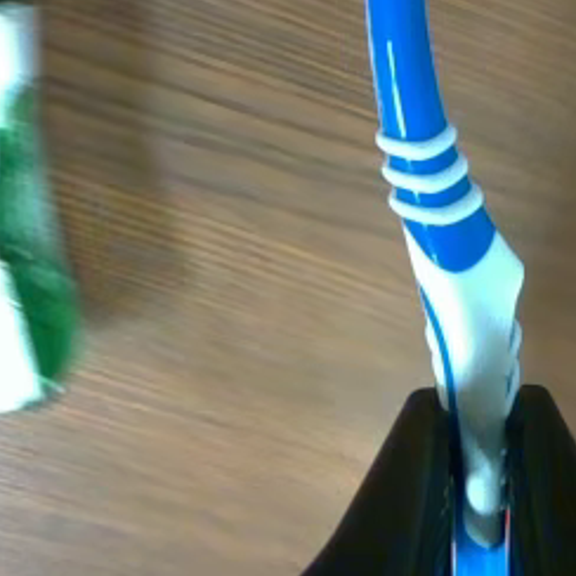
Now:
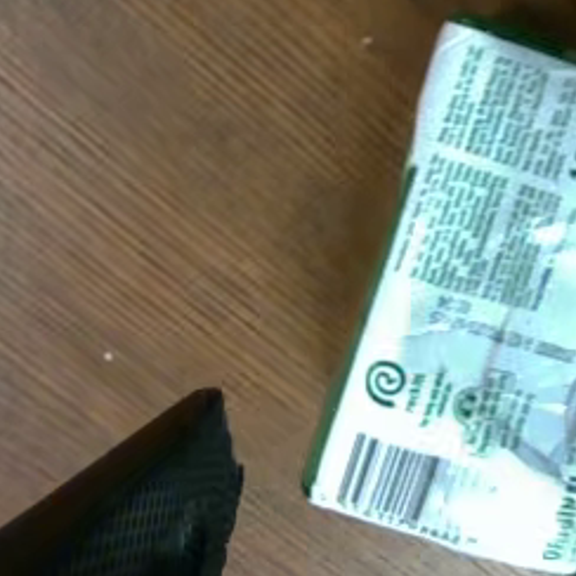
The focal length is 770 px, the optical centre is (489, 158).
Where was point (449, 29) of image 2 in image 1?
out of view
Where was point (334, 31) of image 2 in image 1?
out of view
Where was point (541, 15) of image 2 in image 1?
out of view
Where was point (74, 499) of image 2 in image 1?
on the gripper
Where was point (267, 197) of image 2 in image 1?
out of view
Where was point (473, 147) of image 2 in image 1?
out of view
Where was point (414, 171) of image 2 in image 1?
out of view
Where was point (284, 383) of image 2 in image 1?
out of view
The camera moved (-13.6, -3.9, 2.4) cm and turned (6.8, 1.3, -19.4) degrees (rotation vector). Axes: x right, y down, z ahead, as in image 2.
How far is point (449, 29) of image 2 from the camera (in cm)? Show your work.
In image 1: out of view, so can't triangulate
Depth by eye: about 11.9 cm
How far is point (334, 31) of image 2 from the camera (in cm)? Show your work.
In image 1: out of view, so can't triangulate
Depth by eye: about 14.3 cm
